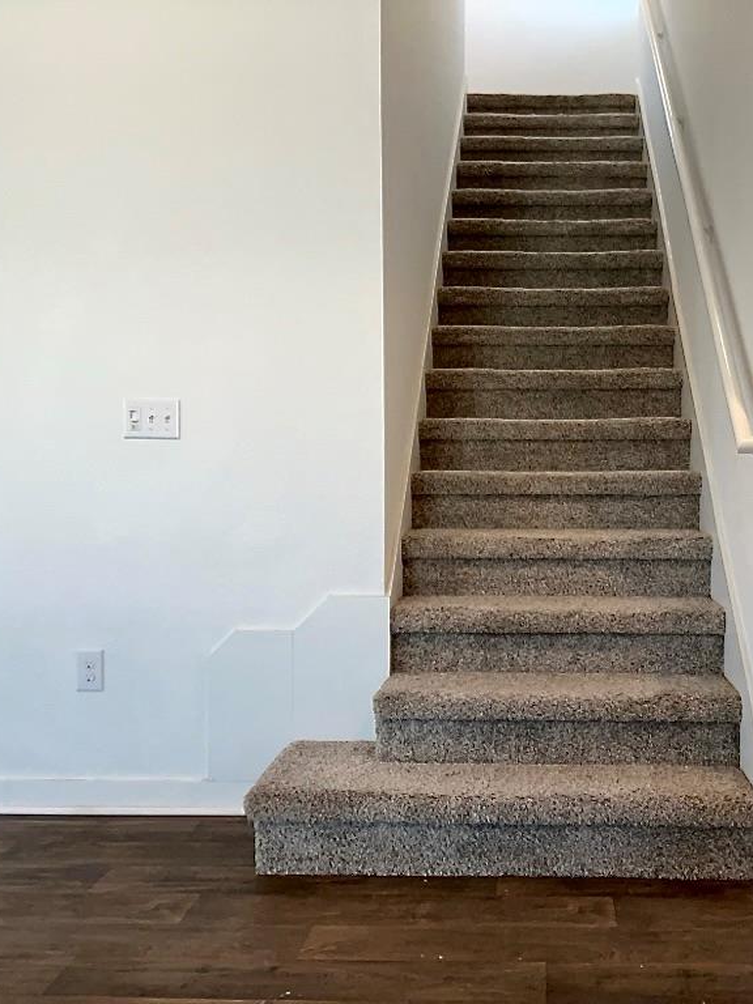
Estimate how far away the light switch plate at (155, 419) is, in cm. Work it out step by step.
Edge pixels: (124, 420), (180, 420)
Physical size ≈ 16.0 cm
Apparent size = 180 − 124 = 56 px
Focal length ≈ 1040 px
Distance = focal length × physical size / apparent size = 1040 × 16.0 / 56 = 297.1 cm
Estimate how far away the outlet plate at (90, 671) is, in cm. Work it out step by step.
Edge pixels: (90, 650), (90, 692)
Physical size ≈ 12.3 cm
Apparent size = 692 − 650 = 42 px
Distance = focal length × physical size / apparent size = 1040 × 12.3 / 42 = 304.6 cm
